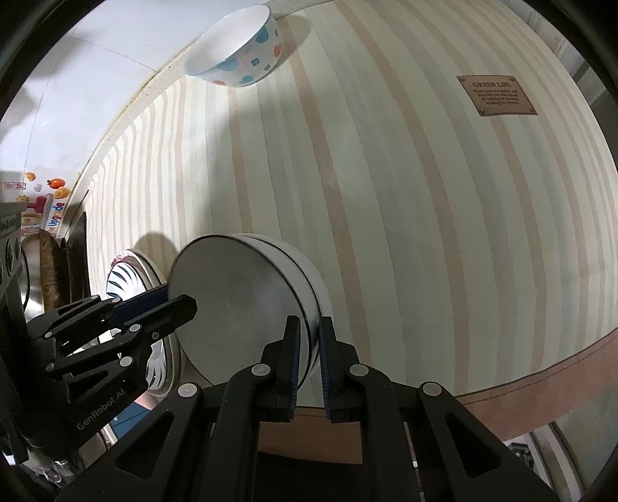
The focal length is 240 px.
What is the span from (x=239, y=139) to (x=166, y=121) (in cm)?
16.9

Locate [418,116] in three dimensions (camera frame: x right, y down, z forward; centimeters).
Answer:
(8.8, -11.8, 15.1)

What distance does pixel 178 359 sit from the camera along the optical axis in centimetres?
21.5

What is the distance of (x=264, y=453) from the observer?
0.741 feet

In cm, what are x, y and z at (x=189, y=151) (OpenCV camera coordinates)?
(-14.3, -13.3, 23.8)

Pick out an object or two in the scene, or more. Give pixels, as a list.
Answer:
- brown label (496,95)

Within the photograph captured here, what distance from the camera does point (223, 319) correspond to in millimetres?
167

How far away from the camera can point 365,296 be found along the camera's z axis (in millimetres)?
177

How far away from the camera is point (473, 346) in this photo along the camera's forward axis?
146mm

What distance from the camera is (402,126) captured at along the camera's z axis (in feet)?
0.514

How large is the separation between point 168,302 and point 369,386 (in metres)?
0.121

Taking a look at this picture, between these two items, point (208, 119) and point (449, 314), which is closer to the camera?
point (449, 314)

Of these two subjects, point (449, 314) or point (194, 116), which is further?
point (194, 116)

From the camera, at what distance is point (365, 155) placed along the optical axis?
0.170 metres

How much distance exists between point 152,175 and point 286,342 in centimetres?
31.6

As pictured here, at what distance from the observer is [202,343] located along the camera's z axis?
0.509ft

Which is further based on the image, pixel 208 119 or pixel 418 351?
pixel 208 119

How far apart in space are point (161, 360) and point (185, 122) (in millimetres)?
294
